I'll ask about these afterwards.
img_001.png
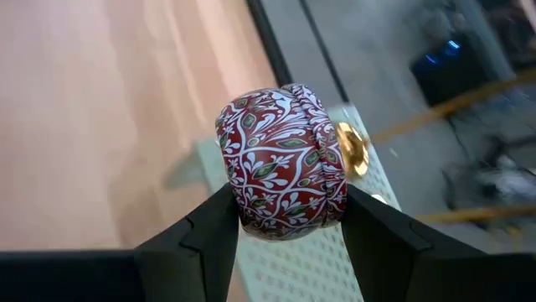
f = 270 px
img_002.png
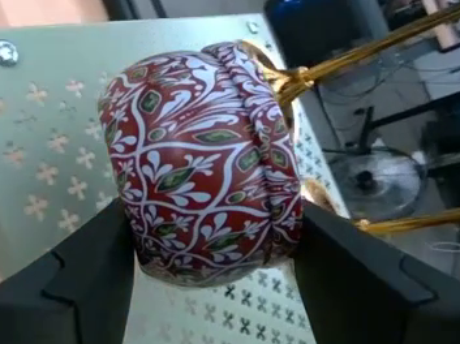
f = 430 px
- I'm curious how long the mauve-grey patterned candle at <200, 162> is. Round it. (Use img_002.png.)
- 5 cm
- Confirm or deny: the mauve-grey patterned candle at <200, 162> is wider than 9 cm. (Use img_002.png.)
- No
